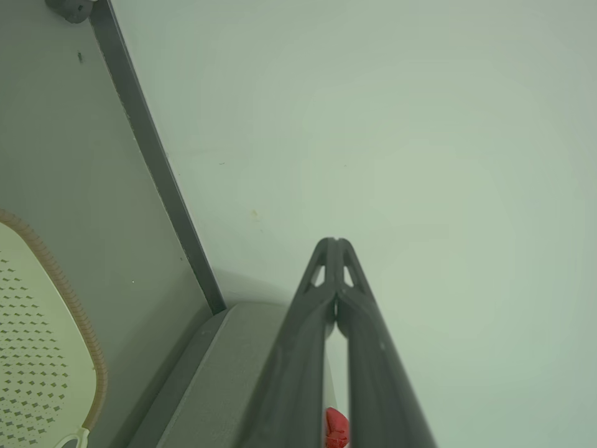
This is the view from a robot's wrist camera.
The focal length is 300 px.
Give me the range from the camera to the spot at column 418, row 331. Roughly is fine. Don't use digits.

Thirty inches.

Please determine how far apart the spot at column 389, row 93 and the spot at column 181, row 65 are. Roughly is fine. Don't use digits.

Fifteen inches.

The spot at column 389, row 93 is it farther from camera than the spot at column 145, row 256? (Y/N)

N.

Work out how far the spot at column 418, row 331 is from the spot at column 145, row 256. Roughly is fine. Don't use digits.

Twenty-seven inches.

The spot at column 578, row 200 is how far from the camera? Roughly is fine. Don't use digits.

Twenty inches.

